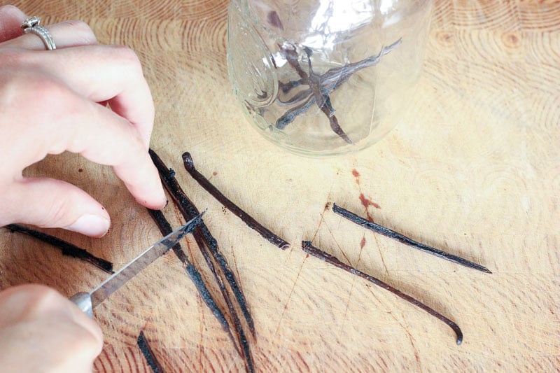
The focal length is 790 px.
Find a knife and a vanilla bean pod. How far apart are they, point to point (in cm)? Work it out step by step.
Knife: pixel (132, 269), depth ≈ 35.8 cm
Vanilla bean pod: pixel (379, 283), depth ≈ 36.7 cm
Gap in the image plane ≈ 11.3 cm
Depth gap = 36.7 - 35.8 = 0.9 cm
Distance = √(gap in the image plane² + depth gap²) = √(11.3² + 0.9²) = 11.3 cm
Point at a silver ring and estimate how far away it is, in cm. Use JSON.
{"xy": [38, 31], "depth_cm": 33.7}
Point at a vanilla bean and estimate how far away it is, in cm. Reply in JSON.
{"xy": [206, 252], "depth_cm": 37.5}
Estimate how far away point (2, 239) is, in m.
0.372
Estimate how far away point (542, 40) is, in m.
0.446
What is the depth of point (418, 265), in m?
0.377
